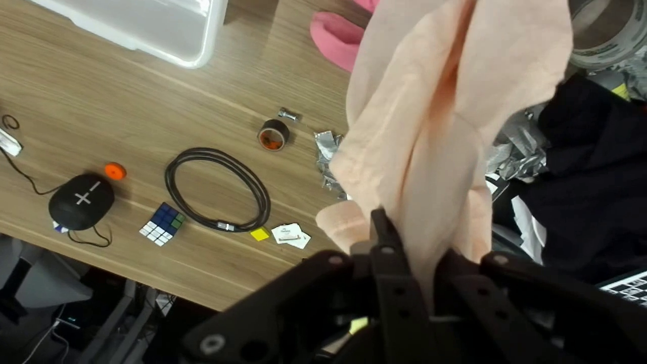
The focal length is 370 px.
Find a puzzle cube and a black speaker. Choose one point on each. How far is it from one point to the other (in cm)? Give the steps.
Puzzle cube: at (163, 224), depth ~ 83.7 cm
Black speaker: at (81, 201), depth ~ 76.3 cm
Difference across the image ~ 14.5 cm
Depth difference = 83.7 - 76.3 = 7.4 cm
Distance = sqrt(difference across the image**2 + depth difference**2) = sqrt(14.5**2 + 7.4**2) = 16.3 cm
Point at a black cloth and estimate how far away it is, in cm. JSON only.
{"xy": [591, 187], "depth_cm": 47.5}
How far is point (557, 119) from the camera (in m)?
0.479
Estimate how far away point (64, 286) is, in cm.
161.9
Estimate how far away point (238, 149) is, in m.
0.687
